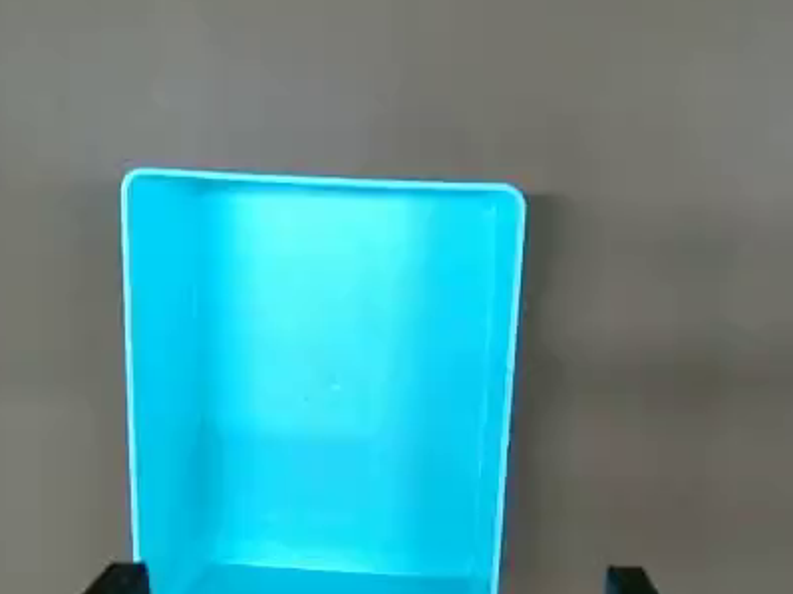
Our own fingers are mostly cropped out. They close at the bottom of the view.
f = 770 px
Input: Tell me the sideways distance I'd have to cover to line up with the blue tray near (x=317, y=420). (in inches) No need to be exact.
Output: 3 inches left.
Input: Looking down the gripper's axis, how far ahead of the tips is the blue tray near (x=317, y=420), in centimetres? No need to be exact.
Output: 43 centimetres.
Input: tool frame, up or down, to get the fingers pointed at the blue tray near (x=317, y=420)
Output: Down.
